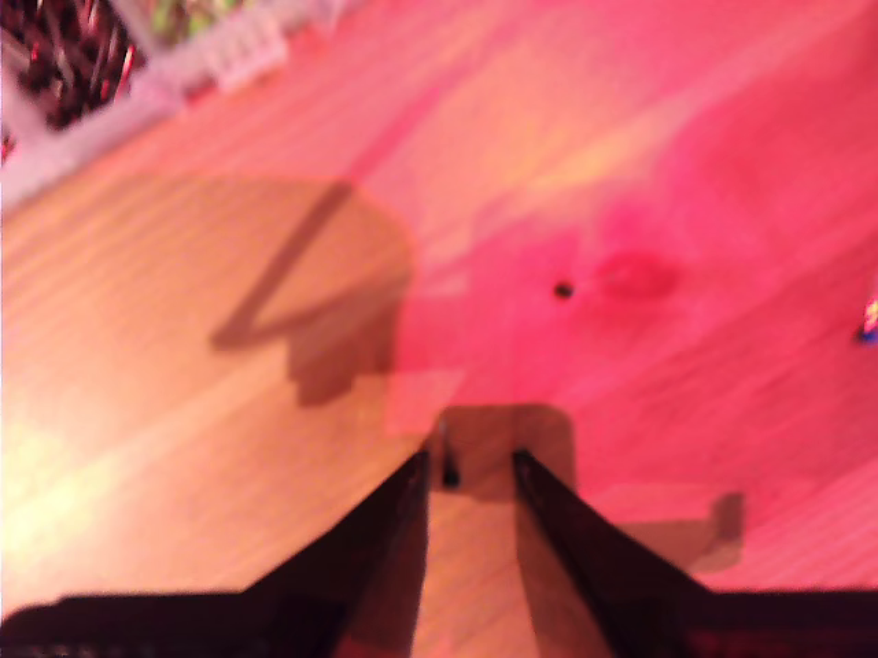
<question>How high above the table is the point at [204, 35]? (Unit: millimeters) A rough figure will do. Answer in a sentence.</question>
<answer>Measured up from the table, the point at [204, 35] is at 16mm.</answer>
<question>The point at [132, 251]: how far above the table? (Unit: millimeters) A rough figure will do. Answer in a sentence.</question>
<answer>Measured up from the table, the point at [132, 251] is at 0mm.</answer>
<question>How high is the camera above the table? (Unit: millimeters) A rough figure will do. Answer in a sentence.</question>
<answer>The camera is 125mm above the table.</answer>
